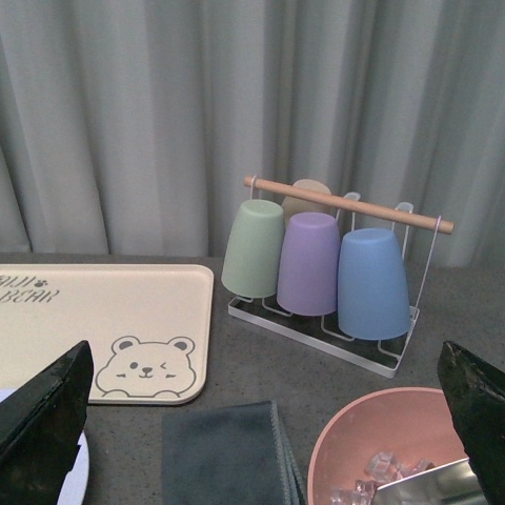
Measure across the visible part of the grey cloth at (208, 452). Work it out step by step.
Actual size ≈ 11.9 cm
Edges: (162, 452), (291, 452)
Size in the image = 291 − 162 = 129 px
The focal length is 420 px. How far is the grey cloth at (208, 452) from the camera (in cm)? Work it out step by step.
Depth = focal length × actual size ÷ size in the image = 420 × 11.9 ÷ 129 = 38.7 cm
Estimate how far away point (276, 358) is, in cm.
50.8
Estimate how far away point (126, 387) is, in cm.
46.7
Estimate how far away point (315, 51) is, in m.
0.587
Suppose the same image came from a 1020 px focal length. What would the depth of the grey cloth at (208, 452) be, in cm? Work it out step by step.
Depth = focal length × actual size ÷ size in the image = 1020 × 11.9 ÷ 129 = 94.1 cm
